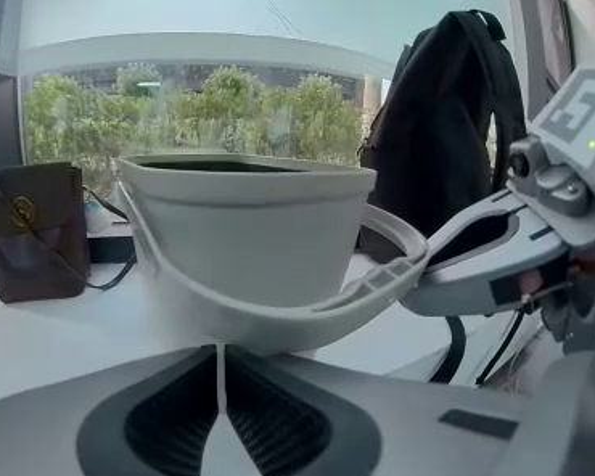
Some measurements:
the camera and the spot at 82,227 more than 20 centimetres apart? Yes or no?
yes
I'm wondering how far the spot at 57,246 is from the spot at 213,23. Report lengths in cm. Round it. Leave out the unit.
45
From where this photo was taken, how far away is the spot at 34,177? Report lengths in cm. Round it. Leave out the unit.
18
Determine the distance from the spot at 132,60 to the spot at 34,177. Report lengths in cm. Round it. Leave out the unit.
26
How much distance lies between the spot at 23,87 and the spot at 362,237, point to point? Report lengths in cm. Round it. Leave out the unit.
72
What's the distance to the spot at 57,246 from the camera position? Report lengths in cm. Round it. Leave out the unit.
21
What is the distance between the camera and the spot at 213,23? Report lengths in cm. Round it. Leave out the unit.
32
